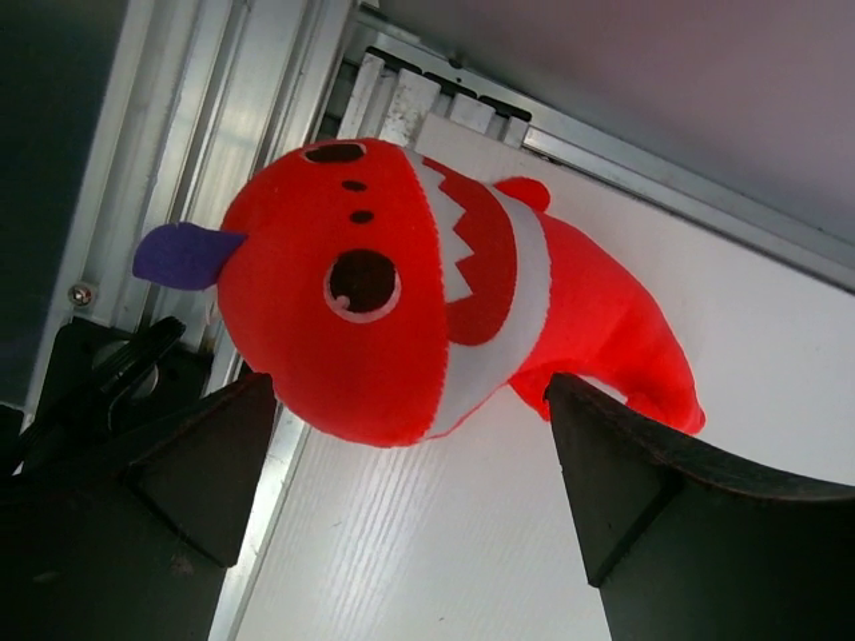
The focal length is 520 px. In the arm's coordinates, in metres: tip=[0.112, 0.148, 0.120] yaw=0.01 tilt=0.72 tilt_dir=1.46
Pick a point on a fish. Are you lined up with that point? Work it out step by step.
Fish: pixel (396, 287)
Spot straight below the gripper: (407, 371)
Offset right in the picture: about -0.004 m
Offset up in the picture: about 0.026 m
Picture right, in the arm's axes = (cos(yaw), sin(yaw)) = (cos(0.01), sin(0.01)) = (1.000, 0.010)
Picture up, in the arm's axes = (-sin(yaw), cos(yaw)) = (-0.010, 1.000)
Move = offset right * picture right + offset up * picture up = -0.004 * (1.000, 0.010) + 0.026 * (-0.010, 1.000) = (-0.004, 0.026) m
New position = tip + move = (0.112, 0.148) + (-0.004, 0.026) = (0.108, 0.174) m
Length of the move = sqrt((-0.004)^2 + 0.026^2) = 0.026 m
Lined up (within 0.02 m)? 0.026 >= 0.02, so no
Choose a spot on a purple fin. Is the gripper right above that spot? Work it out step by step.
Purple fin: pixel (185, 254)
Spot straight below the gripper: (407, 371)
Offset right in the picture: about -0.071 m
Offset up in the picture: about 0.037 m
Picture right, in the arm's axes = (cos(yaw), sin(yaw)) = (cos(0.01), sin(0.01)) = (1.000, 0.010)
Picture up, in the arm's axes = (-sin(yaw), cos(yaw)) = (-0.010, 1.000)
Move = offset right * picture right + offset up * picture up = -0.071 * (1.000, 0.010) + 0.037 * (-0.010, 1.000) = (-0.071, 0.036) m
New position = tip + move = (0.112, 0.148) + (-0.071, 0.036) = (0.041, 0.184) m
Length of the move = sqrt((-0.071)^2 + 0.036^2) = 0.080 m
Lined up (within 0.02 m)? 0.080 >= 0.02, so no
